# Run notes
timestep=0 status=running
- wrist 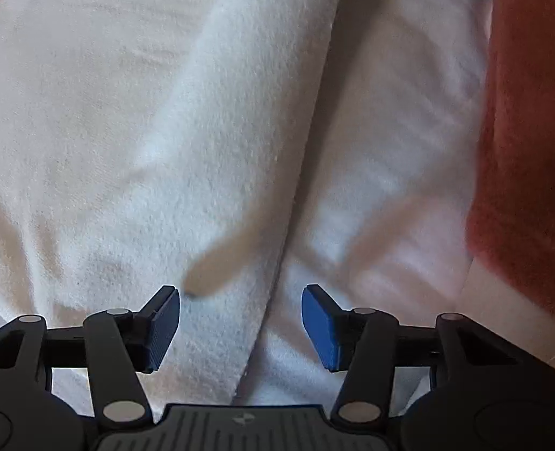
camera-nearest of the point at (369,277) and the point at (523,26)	the point at (523,26)
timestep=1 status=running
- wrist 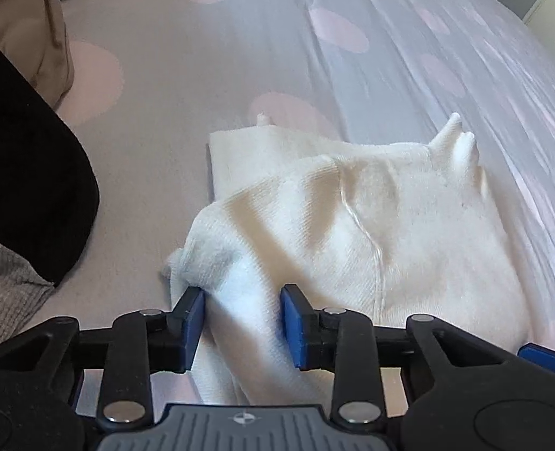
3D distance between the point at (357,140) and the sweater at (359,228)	102 millimeters
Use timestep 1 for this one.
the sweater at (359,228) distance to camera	182 millimeters
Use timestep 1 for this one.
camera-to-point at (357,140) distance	264 millimeters
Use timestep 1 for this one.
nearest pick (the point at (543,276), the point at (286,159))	the point at (286,159)
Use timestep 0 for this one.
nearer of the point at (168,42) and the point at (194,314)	the point at (194,314)
